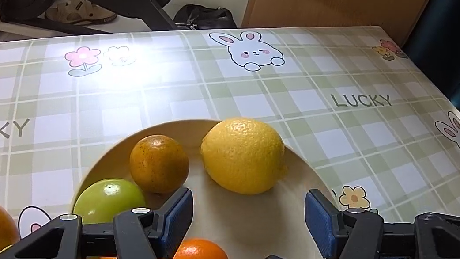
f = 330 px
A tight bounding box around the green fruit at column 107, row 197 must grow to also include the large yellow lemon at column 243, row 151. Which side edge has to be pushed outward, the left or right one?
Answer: right
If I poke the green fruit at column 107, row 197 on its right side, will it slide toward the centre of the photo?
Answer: no
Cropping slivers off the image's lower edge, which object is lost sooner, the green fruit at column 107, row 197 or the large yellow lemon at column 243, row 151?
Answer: the green fruit
